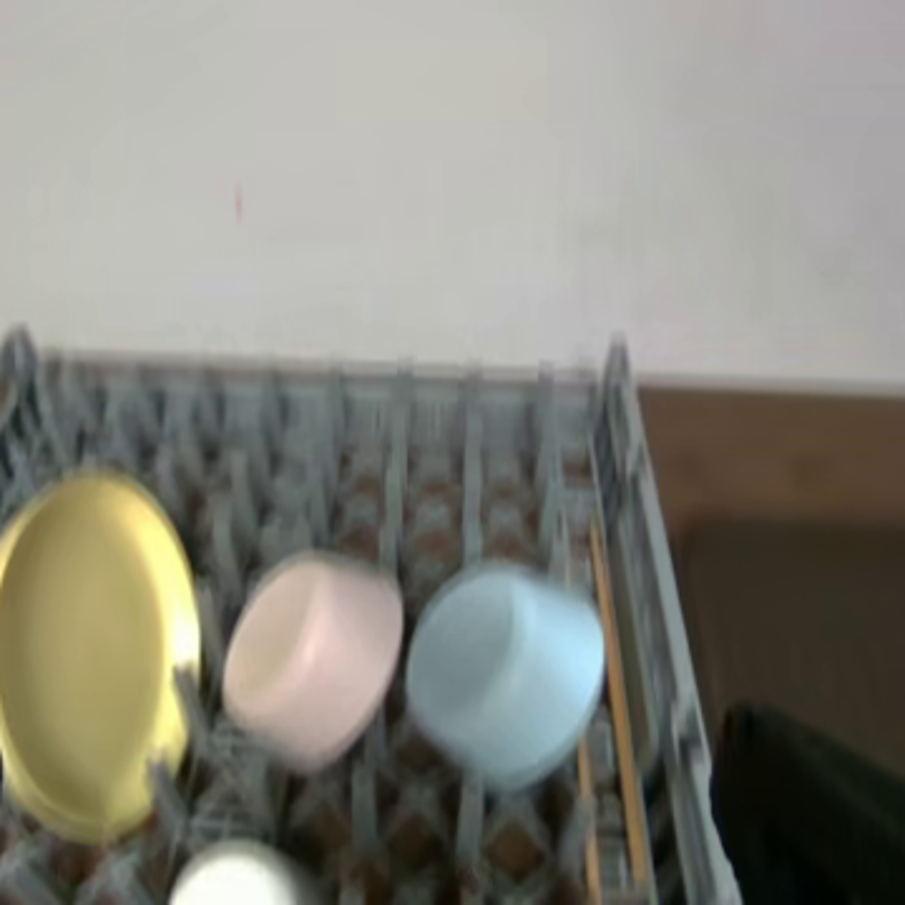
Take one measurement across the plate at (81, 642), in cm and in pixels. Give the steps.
Real size ≈ 18.3 cm
Edge pixels: (85, 473), (85, 840)
Size in pixels = 840 - 473 = 367 px
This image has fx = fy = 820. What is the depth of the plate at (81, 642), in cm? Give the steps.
Depth = focal length · real size / size in pixels = 820 · 18.3 / 367 = 40.9 cm
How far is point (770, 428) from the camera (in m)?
0.678
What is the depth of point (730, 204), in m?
0.609
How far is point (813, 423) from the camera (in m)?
0.680
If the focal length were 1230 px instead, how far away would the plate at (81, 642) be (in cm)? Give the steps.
Depth = focal length · real size / size in pixels = 1230 · 18.3 / 367 = 61.3 cm
